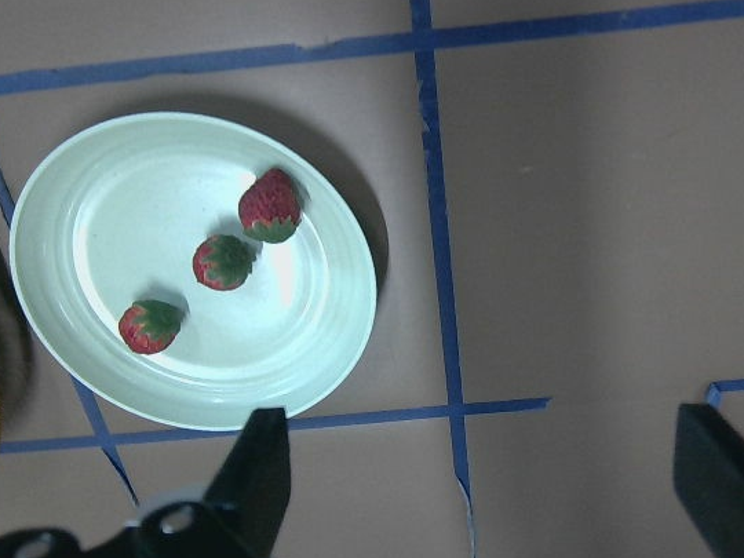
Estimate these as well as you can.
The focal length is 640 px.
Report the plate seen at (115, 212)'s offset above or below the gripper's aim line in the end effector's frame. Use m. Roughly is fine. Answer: up: 0.03 metres
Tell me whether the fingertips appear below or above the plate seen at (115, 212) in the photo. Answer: below
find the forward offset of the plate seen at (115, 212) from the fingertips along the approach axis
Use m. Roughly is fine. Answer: 0.20 metres
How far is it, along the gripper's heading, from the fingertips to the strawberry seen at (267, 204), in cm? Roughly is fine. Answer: 17 centimetres
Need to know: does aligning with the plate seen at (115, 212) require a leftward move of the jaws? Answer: yes
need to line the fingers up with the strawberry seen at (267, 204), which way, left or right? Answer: left
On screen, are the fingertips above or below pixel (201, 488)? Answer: above
